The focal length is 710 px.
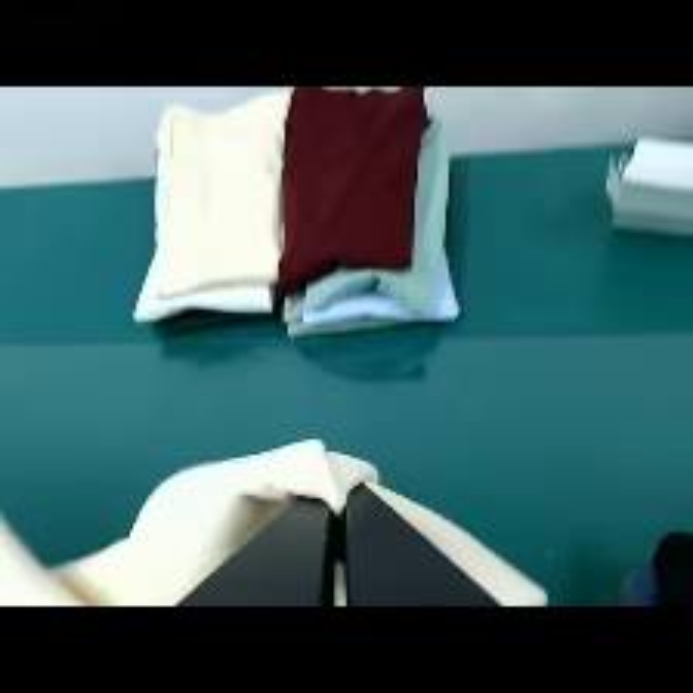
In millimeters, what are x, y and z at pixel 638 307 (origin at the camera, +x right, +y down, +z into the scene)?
(364, -83, 765)

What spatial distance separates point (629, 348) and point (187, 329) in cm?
50.1

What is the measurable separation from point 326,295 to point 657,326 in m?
0.351

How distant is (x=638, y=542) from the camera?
24.13 inches

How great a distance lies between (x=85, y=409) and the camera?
0.825m

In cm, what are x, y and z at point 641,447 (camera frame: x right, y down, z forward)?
(32.0, 5.8, 66.7)

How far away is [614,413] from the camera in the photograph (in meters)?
0.694

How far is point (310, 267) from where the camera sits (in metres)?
0.779

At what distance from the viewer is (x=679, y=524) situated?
61.6 centimetres

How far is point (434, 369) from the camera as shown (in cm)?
76.8

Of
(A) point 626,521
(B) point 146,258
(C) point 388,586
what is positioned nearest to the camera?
(C) point 388,586

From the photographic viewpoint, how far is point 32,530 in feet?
2.421

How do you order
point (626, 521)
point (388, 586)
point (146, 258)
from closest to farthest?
point (388, 586), point (626, 521), point (146, 258)

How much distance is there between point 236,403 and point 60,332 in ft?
0.927

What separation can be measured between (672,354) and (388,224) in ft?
1.070

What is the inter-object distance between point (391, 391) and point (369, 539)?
639 millimetres

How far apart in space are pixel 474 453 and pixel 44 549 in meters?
0.443

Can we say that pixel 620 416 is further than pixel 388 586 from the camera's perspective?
Yes

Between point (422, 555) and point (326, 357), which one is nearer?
point (422, 555)

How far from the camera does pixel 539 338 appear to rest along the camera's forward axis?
2.514ft

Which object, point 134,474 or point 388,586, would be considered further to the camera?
point 134,474

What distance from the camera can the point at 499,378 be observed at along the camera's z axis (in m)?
0.746

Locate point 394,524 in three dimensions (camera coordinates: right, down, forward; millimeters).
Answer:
(18, 27, 135)
